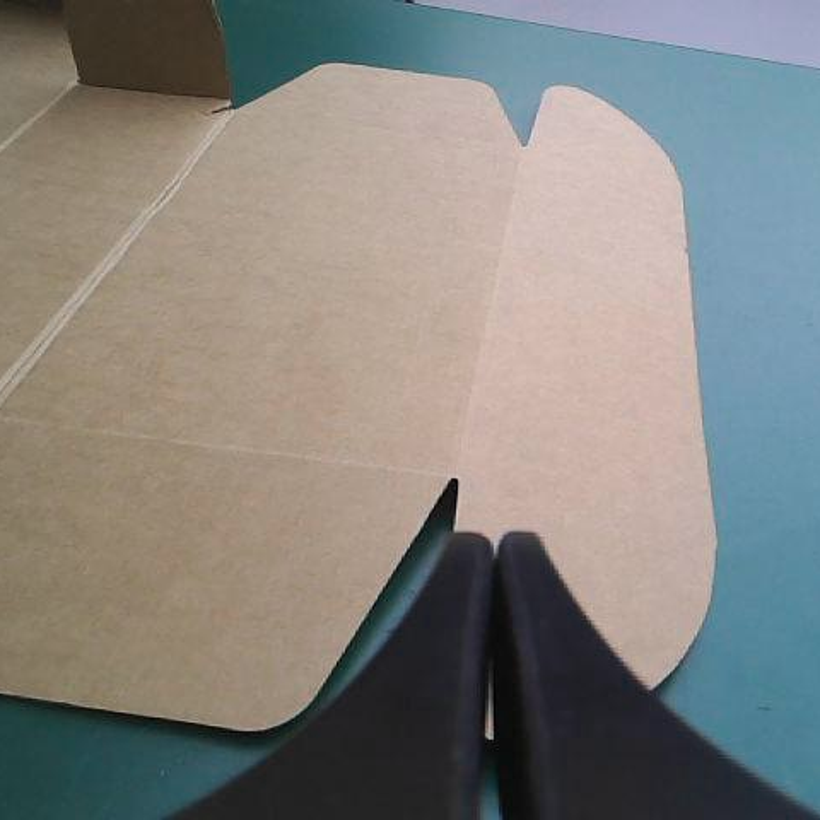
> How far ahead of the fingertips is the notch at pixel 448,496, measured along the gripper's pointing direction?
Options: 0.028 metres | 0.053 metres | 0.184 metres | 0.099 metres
0.184 metres
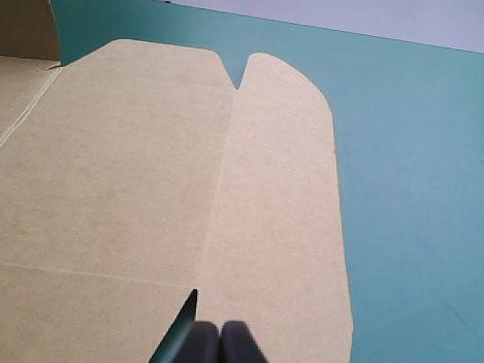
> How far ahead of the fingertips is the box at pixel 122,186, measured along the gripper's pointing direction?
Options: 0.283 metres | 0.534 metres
0.283 metres
